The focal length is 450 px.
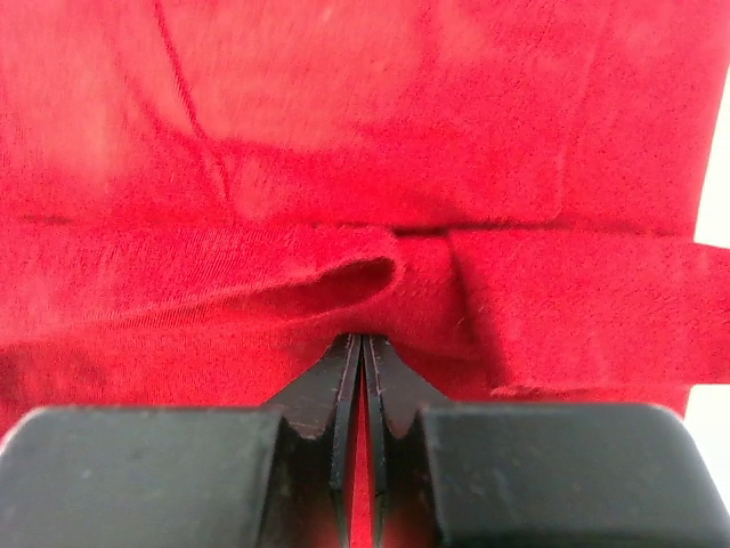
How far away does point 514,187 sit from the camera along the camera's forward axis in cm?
14.7

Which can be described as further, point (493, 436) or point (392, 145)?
point (392, 145)

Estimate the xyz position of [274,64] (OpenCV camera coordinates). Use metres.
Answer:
(-0.027, -0.066, 0.141)

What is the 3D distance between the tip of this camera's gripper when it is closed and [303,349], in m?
0.025

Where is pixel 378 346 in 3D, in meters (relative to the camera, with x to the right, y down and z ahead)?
(0.005, 0.020, 0.121)

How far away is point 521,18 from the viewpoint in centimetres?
13.8

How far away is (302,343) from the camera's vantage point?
0.161 metres

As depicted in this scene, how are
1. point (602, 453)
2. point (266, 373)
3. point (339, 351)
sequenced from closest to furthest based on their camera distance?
point (602, 453) < point (339, 351) < point (266, 373)

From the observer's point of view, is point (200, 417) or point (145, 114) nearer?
point (200, 417)

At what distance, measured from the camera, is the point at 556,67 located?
14.1 centimetres

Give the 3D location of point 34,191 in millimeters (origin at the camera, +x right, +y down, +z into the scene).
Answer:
(-115, -29, 157)

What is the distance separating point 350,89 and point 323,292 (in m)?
0.067

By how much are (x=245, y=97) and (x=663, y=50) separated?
0.134 m

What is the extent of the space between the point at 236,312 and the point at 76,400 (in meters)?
0.072

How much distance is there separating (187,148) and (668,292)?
16.8cm

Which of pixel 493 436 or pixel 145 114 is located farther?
pixel 145 114

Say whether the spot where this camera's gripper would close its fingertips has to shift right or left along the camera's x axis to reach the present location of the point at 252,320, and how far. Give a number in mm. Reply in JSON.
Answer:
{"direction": "left", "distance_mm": 38}

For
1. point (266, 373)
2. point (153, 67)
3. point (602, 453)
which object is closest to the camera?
point (602, 453)

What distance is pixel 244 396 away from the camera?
0.544ft

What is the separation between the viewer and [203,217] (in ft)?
0.512

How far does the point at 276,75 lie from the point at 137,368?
0.116 metres

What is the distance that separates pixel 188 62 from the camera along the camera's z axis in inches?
5.63

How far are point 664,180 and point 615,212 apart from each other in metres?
0.020

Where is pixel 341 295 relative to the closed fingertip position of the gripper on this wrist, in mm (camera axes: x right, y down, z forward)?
(-7, -13, 6)

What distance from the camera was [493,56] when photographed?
13.9cm

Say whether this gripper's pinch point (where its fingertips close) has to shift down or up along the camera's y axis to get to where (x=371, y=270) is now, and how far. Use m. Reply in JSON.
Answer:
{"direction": "up", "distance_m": 0.021}

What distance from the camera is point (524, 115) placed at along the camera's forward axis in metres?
0.144
